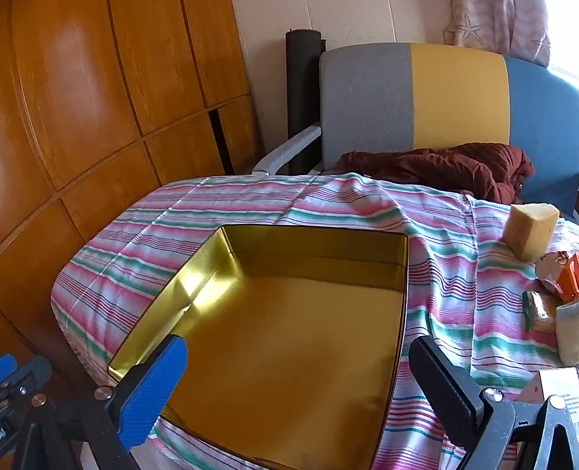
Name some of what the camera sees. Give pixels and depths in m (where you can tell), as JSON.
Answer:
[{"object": "shallow gold tin", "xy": [294, 343], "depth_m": 0.268}, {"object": "tan wedge-shaped block", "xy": [531, 231]}, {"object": "cream sock-like roll", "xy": [577, 330]}, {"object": "striped cloth", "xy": [442, 257], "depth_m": 0.318}]

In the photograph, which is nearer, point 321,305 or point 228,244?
point 321,305

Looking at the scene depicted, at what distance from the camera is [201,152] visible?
113.5cm

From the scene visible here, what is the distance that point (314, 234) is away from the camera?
35.4cm

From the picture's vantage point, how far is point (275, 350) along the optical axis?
10.45 inches

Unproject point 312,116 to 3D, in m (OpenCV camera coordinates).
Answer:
(0.100, -0.527, 1.102)

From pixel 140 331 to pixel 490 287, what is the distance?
1.418 feet

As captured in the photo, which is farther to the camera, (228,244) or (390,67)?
(390,67)

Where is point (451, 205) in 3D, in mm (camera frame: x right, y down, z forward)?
(289, -60, 417)

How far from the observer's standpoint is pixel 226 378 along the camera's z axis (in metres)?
0.245

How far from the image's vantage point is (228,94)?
120.3cm

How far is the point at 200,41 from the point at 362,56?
0.727 m

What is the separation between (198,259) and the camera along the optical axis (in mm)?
362

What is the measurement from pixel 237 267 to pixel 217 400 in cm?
20.3

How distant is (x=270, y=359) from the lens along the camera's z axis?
0.844 ft

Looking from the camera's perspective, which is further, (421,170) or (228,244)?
(421,170)

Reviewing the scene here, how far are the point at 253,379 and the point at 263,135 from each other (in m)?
1.466

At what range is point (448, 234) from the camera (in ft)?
1.154
